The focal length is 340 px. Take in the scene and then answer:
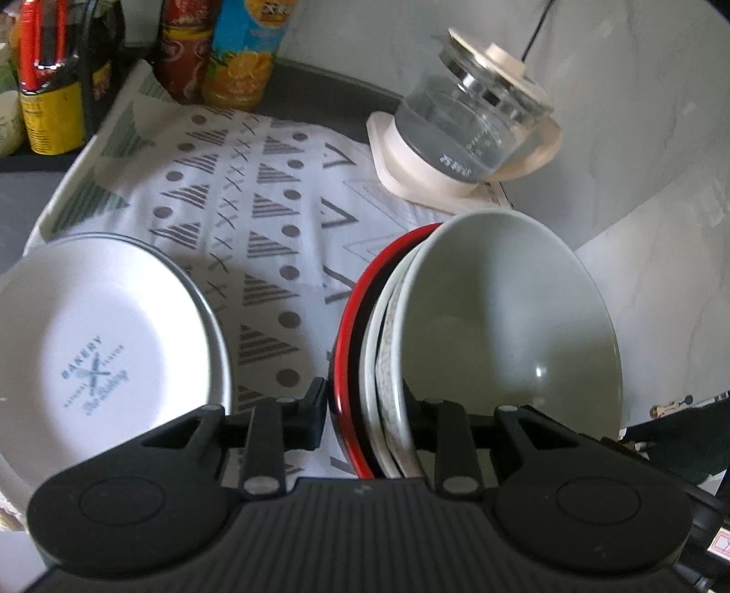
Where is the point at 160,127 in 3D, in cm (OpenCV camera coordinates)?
(-21.1, -18.6, 27.6)

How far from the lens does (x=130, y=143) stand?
25.4 centimetres

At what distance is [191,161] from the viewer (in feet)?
0.92

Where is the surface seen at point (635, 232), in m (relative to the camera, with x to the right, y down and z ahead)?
(0.769, -0.199, 0.702)

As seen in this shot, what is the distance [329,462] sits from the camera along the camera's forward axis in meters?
0.23

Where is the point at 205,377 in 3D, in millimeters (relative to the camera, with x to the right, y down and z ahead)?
(-89, 42, 176)

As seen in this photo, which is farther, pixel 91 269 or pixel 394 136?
pixel 394 136

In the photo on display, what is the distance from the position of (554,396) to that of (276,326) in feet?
0.65

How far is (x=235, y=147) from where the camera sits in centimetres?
31.0

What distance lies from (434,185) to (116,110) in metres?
0.35

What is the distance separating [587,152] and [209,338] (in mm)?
727

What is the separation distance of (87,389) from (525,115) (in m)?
0.44

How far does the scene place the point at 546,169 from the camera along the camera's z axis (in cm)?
58.1

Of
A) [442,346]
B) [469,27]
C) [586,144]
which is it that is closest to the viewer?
[442,346]

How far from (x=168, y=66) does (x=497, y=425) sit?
1.409 feet

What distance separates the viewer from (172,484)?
54 millimetres

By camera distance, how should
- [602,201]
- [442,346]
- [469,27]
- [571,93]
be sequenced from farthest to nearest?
[602,201] > [571,93] > [469,27] > [442,346]

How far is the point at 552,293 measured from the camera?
0.536 feet

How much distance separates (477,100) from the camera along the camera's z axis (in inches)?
10.90

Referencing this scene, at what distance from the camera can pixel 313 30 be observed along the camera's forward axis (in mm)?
319

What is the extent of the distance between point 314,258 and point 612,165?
2.336 ft

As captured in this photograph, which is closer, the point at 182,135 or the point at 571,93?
the point at 182,135
